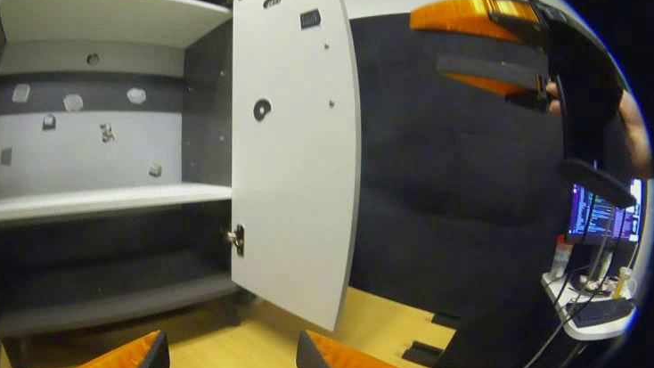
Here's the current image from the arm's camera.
is the cabinet seen at (90, 147) closer than 70 cm to the camera
Yes or no?
Answer: yes
Give the depth of the point at (232, 245) relative to the camera. Measure in cm.
Answer: 49.1 cm
Say whether the point at (126, 172) is located less than 110 cm from the camera that shot this. Yes or no?
Answer: yes
